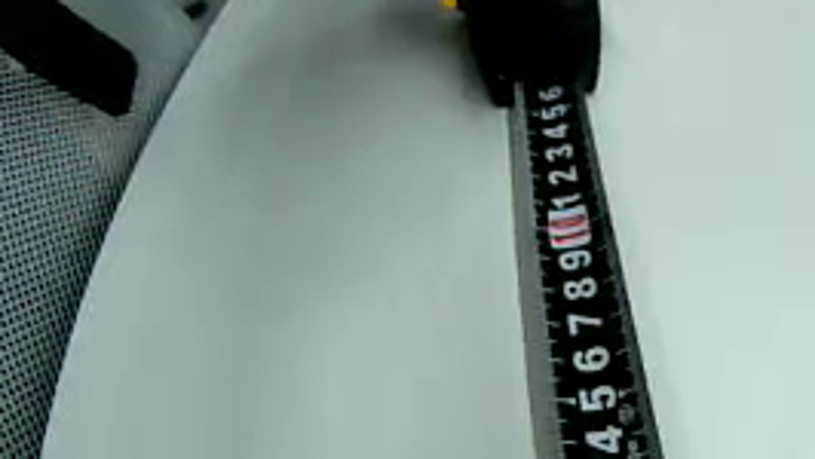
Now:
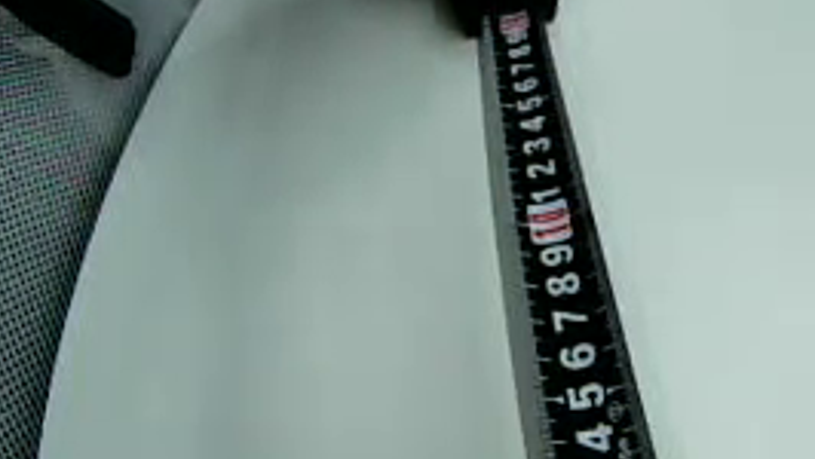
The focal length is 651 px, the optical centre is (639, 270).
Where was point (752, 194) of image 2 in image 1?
[806, 314]
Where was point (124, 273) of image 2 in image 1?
[116, 344]
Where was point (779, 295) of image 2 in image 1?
out of view
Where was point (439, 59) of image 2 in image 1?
[465, 117]
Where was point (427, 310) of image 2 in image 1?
[442, 434]
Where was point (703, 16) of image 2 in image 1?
[754, 90]
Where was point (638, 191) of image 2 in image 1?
[681, 305]
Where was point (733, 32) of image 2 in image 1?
[787, 111]
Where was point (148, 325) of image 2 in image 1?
[140, 410]
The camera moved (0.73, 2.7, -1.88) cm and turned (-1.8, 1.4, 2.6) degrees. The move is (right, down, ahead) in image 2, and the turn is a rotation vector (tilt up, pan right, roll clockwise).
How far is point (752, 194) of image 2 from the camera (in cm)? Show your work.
In image 1: (806, 314)
Lens distortion: small
Corrected for the turn = (806, 314) rotated by (1.8, -1.4, -2.6) degrees = (790, 286)
Parallax in y = 286 - 194 = 92 px
Pixels from centre = 286 - 270 = 16 px
Depth = (focal length * move down - pixels from centre * move ahead) / parallax = (651 * 2.7 - 16 * (-1.88)) / 92 = (1757.7 - (-30.08)) / 92 = 1787.78 / 92 = 19.4 cm
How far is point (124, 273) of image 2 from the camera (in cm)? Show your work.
In image 1: (116, 344)
Lens distortion: too large to triangulate
Depth ≈ 18.2 cm
